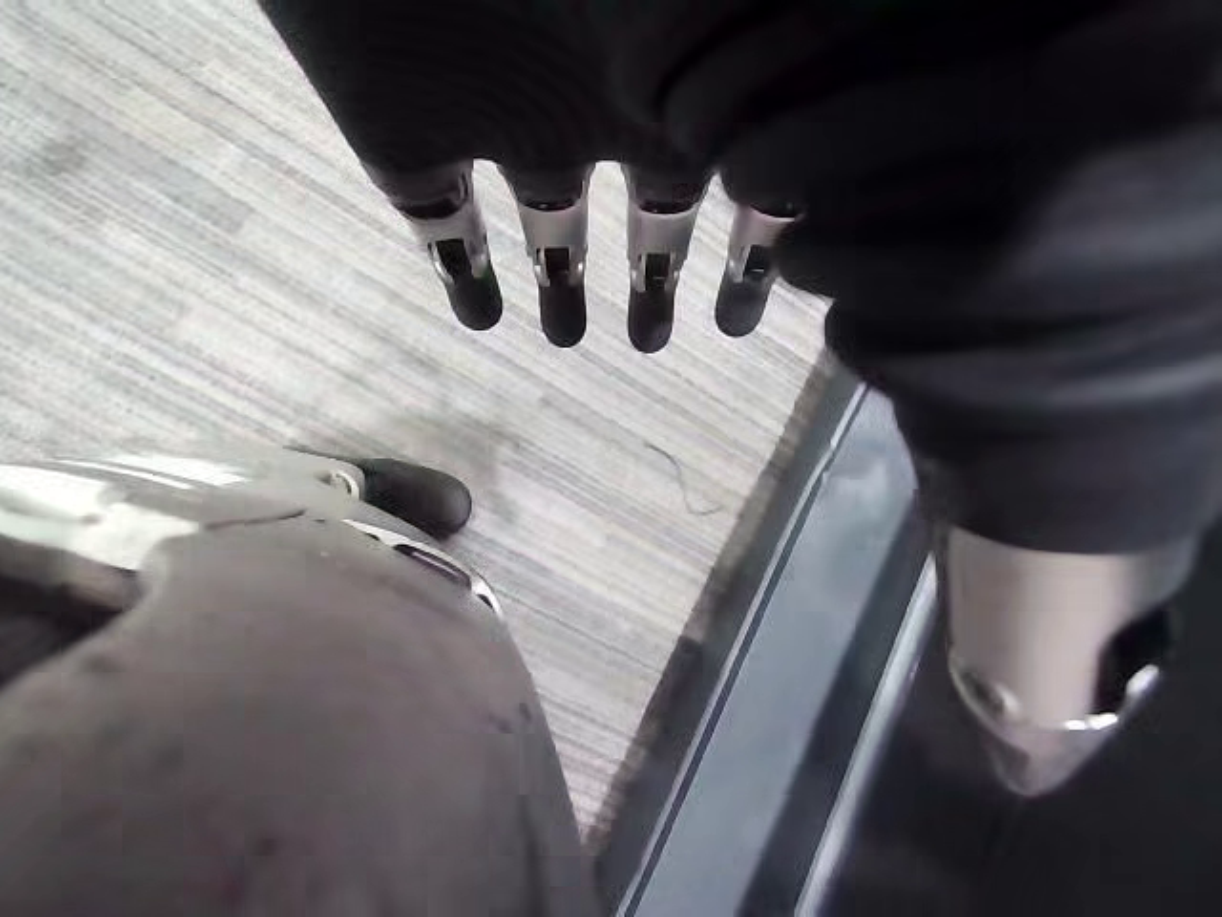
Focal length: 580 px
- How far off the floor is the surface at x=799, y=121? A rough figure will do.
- 56 cm.
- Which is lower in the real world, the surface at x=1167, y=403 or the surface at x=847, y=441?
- The surface at x=847, y=441.
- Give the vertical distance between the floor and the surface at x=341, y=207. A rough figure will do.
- 0 cm.
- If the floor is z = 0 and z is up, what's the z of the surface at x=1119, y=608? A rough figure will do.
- 55 cm.
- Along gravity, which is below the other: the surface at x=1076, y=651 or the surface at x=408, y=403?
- The surface at x=408, y=403.
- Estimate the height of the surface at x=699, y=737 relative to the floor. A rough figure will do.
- 14 cm.
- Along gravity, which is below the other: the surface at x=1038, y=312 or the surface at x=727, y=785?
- The surface at x=727, y=785.
